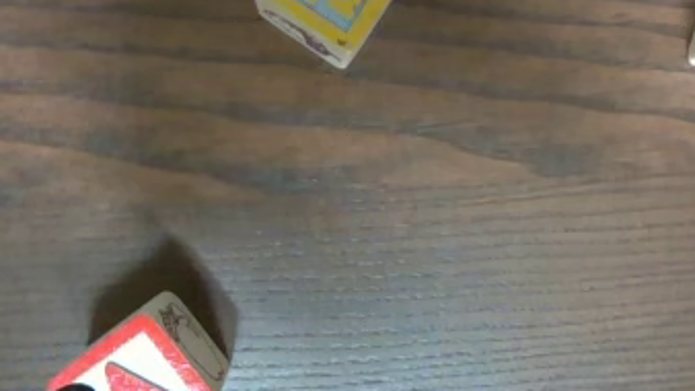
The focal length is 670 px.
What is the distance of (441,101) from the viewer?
0.658 ft

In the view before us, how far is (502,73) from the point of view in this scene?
0.201 m

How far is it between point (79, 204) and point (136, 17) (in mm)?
55

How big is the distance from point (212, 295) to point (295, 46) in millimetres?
76

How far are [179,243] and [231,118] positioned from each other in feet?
0.127

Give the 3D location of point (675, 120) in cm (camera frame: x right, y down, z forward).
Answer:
(10.6, -2.4, 20.5)

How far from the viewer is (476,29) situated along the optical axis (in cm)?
20.0

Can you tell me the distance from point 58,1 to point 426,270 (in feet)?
0.424

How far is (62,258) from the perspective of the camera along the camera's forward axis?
0.644 ft

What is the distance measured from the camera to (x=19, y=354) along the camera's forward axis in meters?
0.197

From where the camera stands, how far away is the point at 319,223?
0.657 feet

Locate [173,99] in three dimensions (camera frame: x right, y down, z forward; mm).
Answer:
(-49, -27, 196)

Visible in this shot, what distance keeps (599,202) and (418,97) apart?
0.067 m

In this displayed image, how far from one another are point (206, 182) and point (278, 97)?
3.2 centimetres

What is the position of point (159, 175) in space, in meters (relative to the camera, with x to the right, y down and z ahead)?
(-0.053, -0.006, 0.197)

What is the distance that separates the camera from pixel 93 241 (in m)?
0.197

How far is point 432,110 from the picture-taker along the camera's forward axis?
0.201 metres

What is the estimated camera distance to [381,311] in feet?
0.664
